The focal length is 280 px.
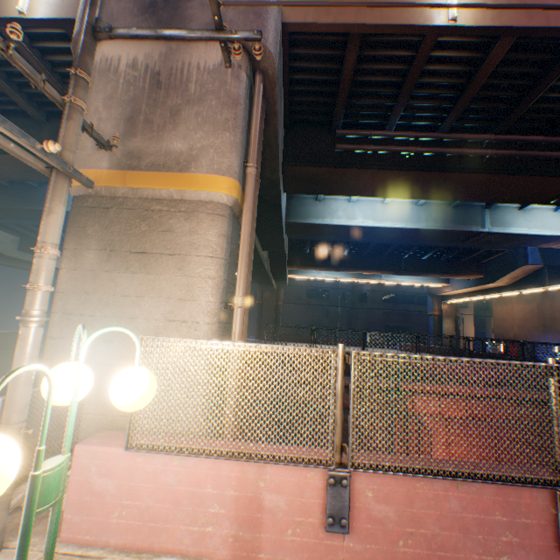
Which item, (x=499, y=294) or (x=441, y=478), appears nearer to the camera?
(x=441, y=478)

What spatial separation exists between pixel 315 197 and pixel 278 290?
21.6 m

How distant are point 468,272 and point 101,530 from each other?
1161 inches

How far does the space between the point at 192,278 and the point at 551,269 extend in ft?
85.2

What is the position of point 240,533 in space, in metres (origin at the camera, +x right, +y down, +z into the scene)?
(-0.42, 2.66, 2.94)

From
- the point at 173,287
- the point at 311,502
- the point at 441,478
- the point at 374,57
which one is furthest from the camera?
the point at 374,57

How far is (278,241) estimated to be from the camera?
15.8 meters

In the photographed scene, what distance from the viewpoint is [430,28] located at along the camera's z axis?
6.36 metres

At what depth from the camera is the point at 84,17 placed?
144 inches

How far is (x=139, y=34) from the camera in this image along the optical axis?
12.0ft

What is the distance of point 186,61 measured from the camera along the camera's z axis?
5520 millimetres

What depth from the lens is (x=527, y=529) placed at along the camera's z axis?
2.85 m

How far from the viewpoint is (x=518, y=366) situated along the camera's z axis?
294 cm

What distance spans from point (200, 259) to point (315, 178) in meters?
6.87

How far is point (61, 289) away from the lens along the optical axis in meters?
5.00

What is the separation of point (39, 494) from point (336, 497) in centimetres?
259

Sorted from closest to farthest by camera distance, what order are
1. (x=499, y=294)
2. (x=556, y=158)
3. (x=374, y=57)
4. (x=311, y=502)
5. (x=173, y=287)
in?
(x=311, y=502) < (x=173, y=287) < (x=374, y=57) < (x=556, y=158) < (x=499, y=294)

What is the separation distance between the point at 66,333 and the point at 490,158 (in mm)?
12732

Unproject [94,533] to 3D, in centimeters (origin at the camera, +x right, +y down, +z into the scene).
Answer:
(-198, 271, 299)

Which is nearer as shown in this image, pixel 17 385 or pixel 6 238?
pixel 17 385

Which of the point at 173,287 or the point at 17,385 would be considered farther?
the point at 173,287

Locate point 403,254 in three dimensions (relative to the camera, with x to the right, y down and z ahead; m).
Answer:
(11.14, -2.32, 25.20)

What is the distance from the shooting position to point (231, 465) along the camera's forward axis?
9.98 feet
